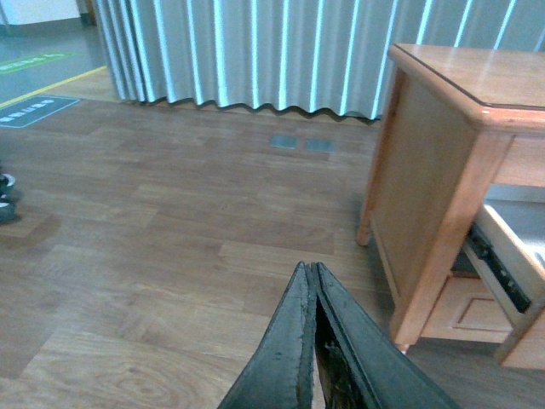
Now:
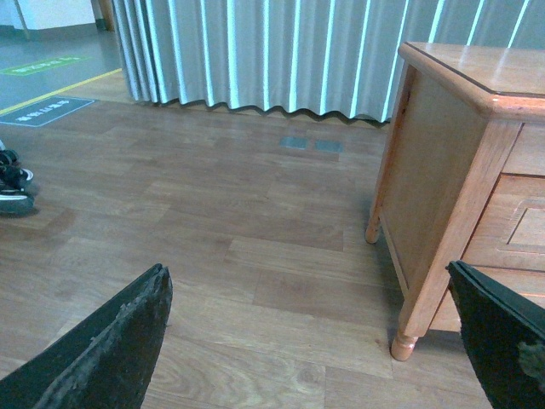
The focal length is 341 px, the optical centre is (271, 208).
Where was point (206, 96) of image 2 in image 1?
[194, 94]
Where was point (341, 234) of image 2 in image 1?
[332, 237]
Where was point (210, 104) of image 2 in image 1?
[199, 102]
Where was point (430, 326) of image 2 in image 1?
[421, 334]
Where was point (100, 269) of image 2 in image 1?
[85, 278]
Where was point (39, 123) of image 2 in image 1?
[22, 124]
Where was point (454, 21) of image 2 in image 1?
[442, 18]
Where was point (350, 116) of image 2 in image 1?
[340, 113]
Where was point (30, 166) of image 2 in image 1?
[12, 170]
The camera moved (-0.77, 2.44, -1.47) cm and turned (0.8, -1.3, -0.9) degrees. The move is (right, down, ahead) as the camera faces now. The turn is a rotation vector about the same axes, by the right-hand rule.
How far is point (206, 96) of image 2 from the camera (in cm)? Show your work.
Same point in image 1: (194, 94)
Lens distortion: small
With the camera's turn undone = (194, 94) rotated by (-0.8, 1.3, 0.9) degrees = (204, 99)
Shift in y = 99 - 96 = 3 px, too small to triangulate
Estimated depth ≈ 204.4 cm
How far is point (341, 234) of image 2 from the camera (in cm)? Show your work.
Same point in image 1: (332, 237)
Lens distortion: small
With the camera's turn undone = (332, 237) rotated by (-0.8, 1.3, 0.9) degrees = (340, 243)
Shift in y = 243 - 234 = 9 px, too small to triangulate
Estimated depth ≈ 105.4 cm
